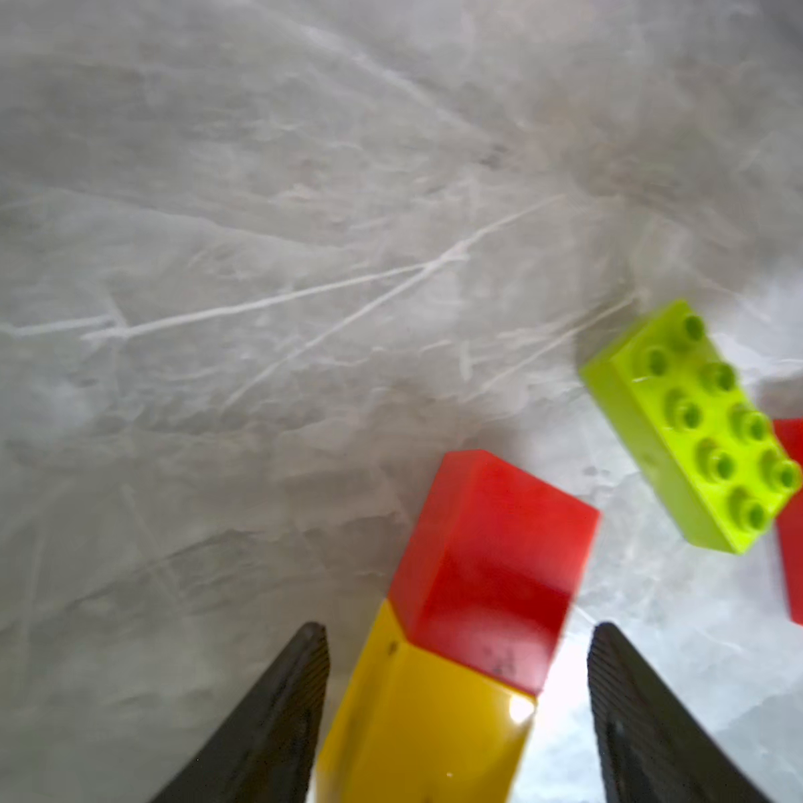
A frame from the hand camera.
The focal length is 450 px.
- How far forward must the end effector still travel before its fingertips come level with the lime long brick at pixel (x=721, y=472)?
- 4.1 cm
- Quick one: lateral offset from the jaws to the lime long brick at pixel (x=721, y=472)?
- 7.4 cm to the right
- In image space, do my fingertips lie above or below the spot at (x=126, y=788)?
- Above
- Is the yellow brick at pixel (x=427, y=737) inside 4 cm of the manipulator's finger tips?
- Yes
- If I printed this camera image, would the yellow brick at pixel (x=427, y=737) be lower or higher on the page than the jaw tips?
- Lower
